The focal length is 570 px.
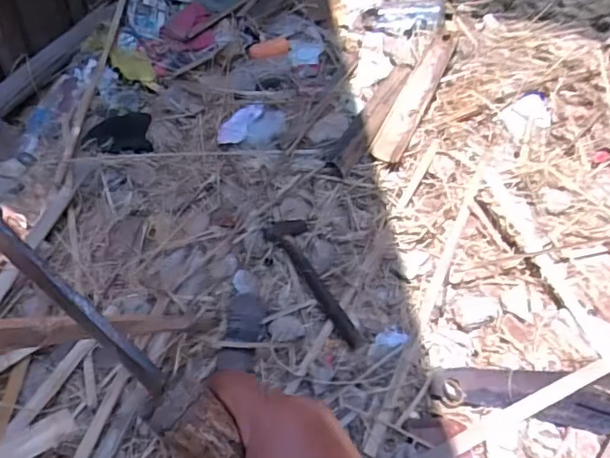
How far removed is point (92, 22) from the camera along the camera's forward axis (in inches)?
44.58

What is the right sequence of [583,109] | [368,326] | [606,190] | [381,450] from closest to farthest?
[381,450] < [368,326] < [606,190] < [583,109]

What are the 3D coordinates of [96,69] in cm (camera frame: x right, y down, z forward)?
(-36.9, -28.2, 101.2)

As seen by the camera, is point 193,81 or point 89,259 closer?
point 89,259

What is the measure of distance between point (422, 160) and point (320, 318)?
0.362 meters

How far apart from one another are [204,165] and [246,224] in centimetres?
15.0

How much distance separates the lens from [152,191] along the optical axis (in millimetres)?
915

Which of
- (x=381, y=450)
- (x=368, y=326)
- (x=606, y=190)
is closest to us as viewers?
(x=381, y=450)

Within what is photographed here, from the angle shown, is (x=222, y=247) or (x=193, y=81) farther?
(x=193, y=81)

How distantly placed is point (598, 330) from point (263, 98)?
681mm

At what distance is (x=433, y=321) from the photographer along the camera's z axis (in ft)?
2.757

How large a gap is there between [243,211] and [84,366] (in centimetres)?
32.4

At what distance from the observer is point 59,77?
105.5cm

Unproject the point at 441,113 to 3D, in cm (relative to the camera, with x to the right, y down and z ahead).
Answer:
(26.1, -22.1, 109.0)

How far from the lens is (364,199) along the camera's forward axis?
3.113ft

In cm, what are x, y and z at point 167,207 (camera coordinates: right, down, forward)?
(-21.8, -3.3, 90.1)

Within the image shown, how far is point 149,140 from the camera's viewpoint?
97.9 cm

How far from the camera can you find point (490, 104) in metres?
1.101

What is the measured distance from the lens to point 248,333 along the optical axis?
0.800 m

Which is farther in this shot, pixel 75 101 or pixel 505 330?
pixel 75 101

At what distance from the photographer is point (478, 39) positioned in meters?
1.254

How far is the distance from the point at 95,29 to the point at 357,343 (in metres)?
0.800

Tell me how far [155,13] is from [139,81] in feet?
0.668
